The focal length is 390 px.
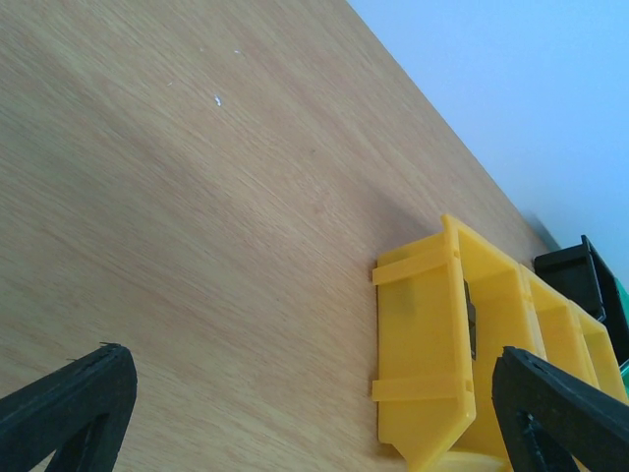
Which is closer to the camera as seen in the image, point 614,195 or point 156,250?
point 156,250

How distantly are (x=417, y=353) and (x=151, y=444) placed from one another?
0.173 metres

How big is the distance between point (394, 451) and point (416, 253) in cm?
14.5

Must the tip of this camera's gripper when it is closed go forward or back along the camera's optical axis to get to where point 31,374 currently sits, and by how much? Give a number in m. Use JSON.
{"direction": "forward", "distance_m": 0.060}

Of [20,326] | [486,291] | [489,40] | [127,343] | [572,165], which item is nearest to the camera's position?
[20,326]

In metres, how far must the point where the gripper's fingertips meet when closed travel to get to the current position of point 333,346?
0.181

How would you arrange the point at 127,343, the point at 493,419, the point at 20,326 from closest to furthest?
the point at 20,326 < the point at 127,343 < the point at 493,419

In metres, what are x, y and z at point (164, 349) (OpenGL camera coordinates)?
(-0.074, -0.059, -0.193)

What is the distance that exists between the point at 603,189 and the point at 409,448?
56.3 cm

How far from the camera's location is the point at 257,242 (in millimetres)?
257

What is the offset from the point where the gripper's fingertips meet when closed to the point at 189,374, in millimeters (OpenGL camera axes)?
(-64, -39, -102)

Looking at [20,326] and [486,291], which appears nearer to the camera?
[20,326]

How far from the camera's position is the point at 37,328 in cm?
16.2

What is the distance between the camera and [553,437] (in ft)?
0.237

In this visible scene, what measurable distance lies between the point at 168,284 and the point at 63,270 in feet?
0.162

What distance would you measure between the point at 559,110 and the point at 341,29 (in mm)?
319

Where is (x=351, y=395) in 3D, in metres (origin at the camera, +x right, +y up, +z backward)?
(0.028, -0.112, -0.265)

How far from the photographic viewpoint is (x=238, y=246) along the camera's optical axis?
0.807 feet

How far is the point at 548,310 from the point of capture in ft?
1.356

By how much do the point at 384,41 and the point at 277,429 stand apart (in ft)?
1.589

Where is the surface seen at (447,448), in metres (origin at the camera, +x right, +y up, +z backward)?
(0.080, -0.127, -0.225)

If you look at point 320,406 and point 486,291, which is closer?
point 320,406

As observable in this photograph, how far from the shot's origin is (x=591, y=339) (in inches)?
18.65

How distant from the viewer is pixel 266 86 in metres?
0.320

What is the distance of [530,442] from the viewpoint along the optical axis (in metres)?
0.080

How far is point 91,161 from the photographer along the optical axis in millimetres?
202

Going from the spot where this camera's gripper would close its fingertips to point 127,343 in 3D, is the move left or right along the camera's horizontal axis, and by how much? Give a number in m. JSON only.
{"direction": "left", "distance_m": 0.089}
